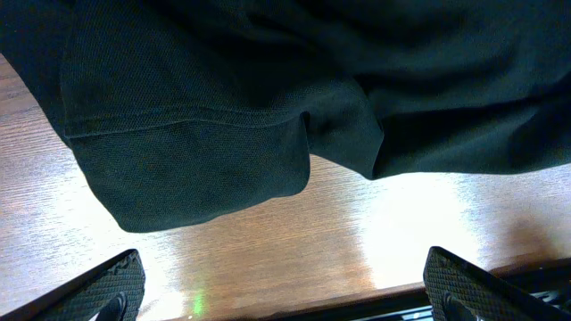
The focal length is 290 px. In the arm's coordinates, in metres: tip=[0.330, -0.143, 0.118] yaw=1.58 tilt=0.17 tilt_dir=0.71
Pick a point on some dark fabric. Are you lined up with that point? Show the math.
Dark fabric: pixel (193, 92)
Where the gripper would land: (270, 140)
Offset right in the image ~ -0.037 m
Offset up in the image ~ 0.030 m
Image right, in the arm's axes = (cos(yaw), sin(yaw)) = (cos(1.58), sin(1.58)) = (-0.009, 1.000)
Image up, in the arm's axes = (-sin(yaw), cos(yaw)) = (-1.000, -0.009)
Move = offset right * image right + offset up * image up = -0.037 * (-0.009, 1.000) + 0.030 * (-1.000, -0.009) = (-0.030, -0.037) m
New position = tip + move = (0.330, -0.143) + (-0.030, -0.037) = (0.300, -0.180) m
Length of the move = sqrt((-0.030)**2 + (-0.037)**2) = 0.048 m
Lined up (within 0.02 m)? 0.048 >= 0.02, so no
